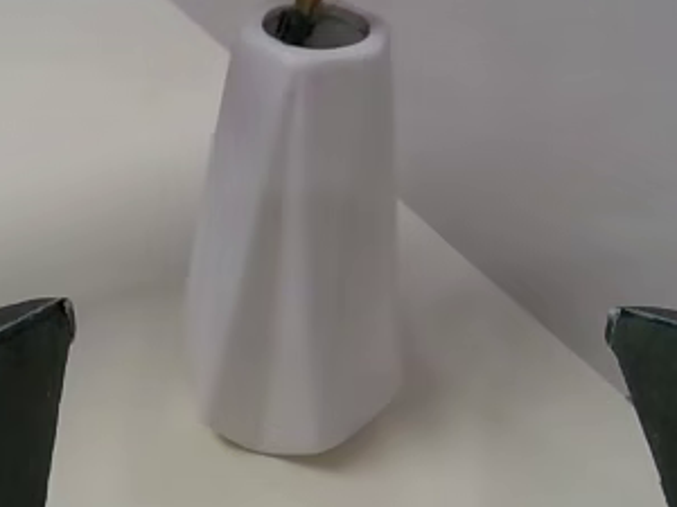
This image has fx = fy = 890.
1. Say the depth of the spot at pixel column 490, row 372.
Looks like 369 millimetres.
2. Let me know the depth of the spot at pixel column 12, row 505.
The spot at pixel column 12, row 505 sits about 81 millimetres away.
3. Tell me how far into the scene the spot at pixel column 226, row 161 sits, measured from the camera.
That's 262 millimetres.
